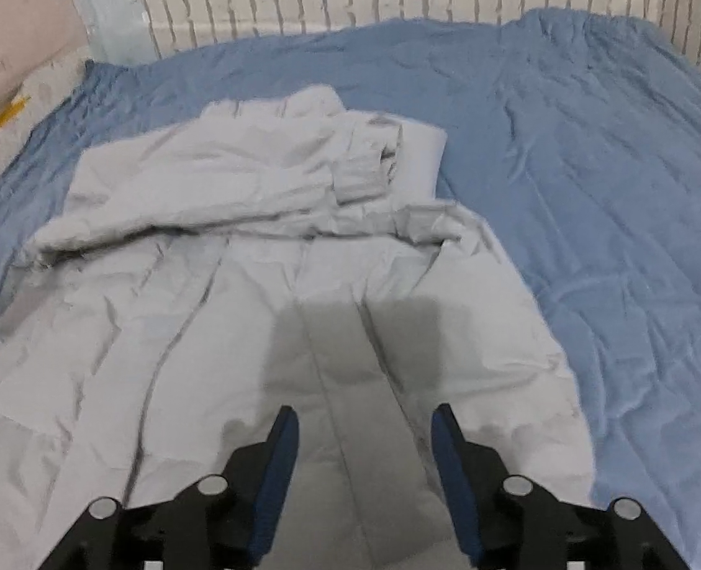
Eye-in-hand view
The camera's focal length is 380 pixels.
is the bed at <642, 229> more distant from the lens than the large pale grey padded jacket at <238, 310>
Yep
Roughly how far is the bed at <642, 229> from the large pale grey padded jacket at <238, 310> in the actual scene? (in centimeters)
38.3 cm
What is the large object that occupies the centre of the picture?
A pale grey padded jacket.
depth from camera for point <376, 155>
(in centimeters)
30.7 cm
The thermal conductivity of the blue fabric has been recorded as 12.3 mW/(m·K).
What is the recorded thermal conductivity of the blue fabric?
12.3 mW/(m·K).
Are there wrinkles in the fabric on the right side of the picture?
Yes, there are.
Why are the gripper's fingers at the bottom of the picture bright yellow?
They are not yellow; they are black and dark blue.
